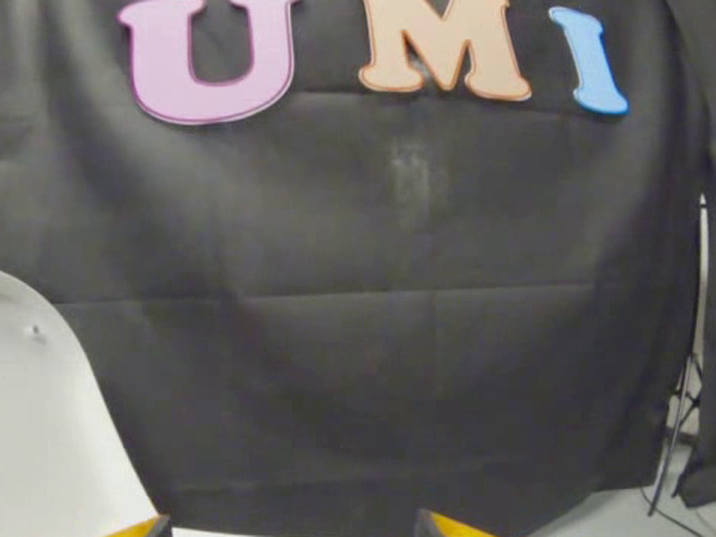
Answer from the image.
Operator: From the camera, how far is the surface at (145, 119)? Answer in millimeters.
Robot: Measured from the camera, the surface at (145, 119) is 713 mm away.
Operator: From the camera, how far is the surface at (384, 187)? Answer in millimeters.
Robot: Measured from the camera, the surface at (384, 187) is 770 mm away.
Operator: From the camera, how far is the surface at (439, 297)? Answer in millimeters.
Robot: Measured from the camera, the surface at (439, 297) is 783 mm away.
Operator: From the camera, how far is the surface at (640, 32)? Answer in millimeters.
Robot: Measured from the camera, the surface at (640, 32) is 888 mm away.
